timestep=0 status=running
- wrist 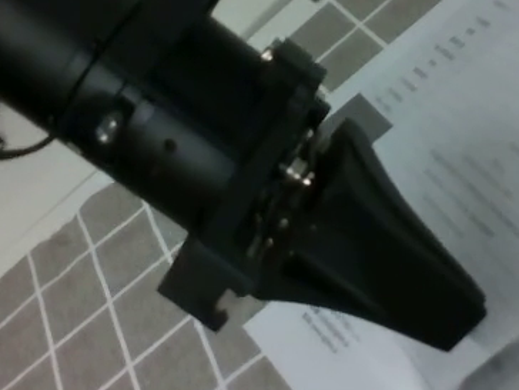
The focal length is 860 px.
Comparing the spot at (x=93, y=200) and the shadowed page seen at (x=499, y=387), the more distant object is the spot at (x=93, y=200).
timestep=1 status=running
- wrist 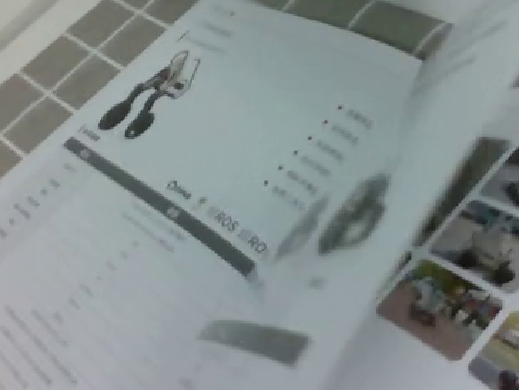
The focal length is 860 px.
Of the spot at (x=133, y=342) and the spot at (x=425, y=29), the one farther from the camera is the spot at (x=425, y=29).
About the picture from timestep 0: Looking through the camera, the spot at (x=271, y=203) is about 260 millimetres away.
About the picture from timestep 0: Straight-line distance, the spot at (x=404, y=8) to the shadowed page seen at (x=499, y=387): 228 millimetres.
